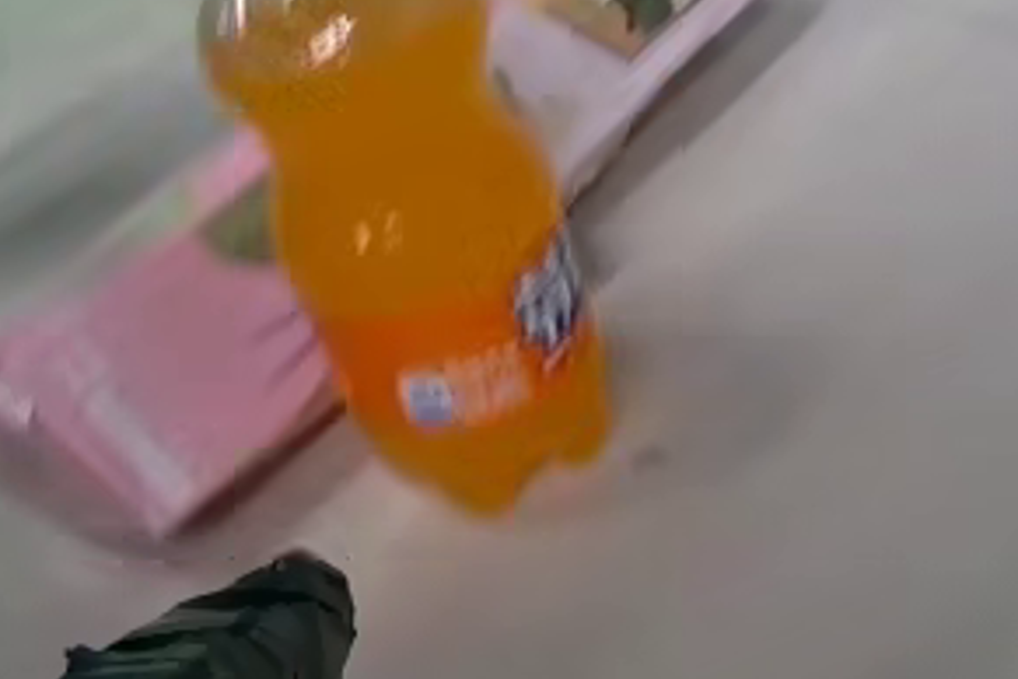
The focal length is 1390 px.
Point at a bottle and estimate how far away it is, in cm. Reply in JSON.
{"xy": [344, 22], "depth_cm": 25.0}
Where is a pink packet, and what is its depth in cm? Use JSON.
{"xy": [141, 397], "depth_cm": 31.6}
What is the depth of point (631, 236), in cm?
38.4
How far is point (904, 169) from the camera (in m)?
0.38
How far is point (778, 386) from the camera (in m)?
0.33
